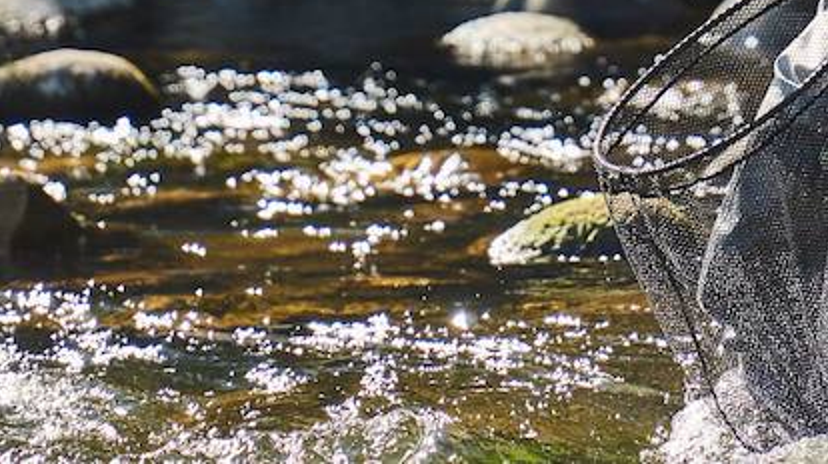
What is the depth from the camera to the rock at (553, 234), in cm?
1220.3
